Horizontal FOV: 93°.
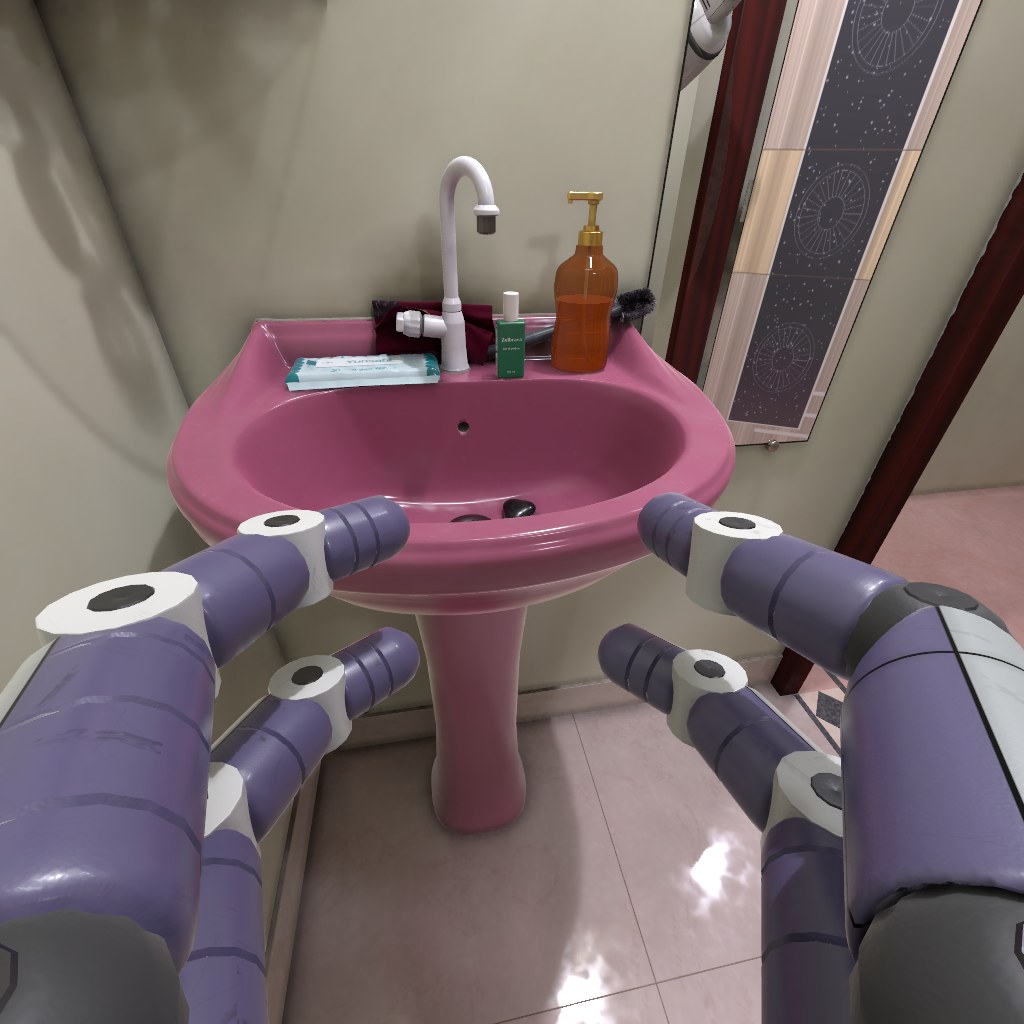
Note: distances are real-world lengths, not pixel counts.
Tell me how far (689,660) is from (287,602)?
5.57 inches

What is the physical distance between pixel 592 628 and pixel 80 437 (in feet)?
2.888

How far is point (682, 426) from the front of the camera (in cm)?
48.6

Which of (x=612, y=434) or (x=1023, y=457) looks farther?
(x=1023, y=457)

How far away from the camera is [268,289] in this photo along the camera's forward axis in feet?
1.900

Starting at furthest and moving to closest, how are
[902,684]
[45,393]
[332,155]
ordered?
[332,155]
[45,393]
[902,684]

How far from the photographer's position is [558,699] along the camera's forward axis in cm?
113.9

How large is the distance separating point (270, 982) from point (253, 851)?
0.903m

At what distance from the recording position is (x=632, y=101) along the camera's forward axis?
540 mm

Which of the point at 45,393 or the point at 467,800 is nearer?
the point at 45,393

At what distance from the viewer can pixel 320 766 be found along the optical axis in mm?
1070

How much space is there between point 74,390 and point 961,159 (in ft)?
3.511

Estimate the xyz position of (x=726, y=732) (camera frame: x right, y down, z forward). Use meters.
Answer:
(0.068, 0.069, 0.151)

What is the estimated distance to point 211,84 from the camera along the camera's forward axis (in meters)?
0.474

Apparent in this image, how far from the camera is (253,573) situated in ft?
0.419

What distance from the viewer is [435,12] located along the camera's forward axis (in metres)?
0.474

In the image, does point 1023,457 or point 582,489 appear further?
point 1023,457

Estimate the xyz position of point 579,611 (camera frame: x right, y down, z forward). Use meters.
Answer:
(0.140, 0.206, 0.996)

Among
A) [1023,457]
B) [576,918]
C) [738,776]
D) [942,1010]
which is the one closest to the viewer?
[942,1010]

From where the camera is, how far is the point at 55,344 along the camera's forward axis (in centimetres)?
41.6

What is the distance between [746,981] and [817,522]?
80.6cm

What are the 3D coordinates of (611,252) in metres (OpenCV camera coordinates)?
(0.129, -0.336, 0.624)

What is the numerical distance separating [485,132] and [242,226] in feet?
0.955
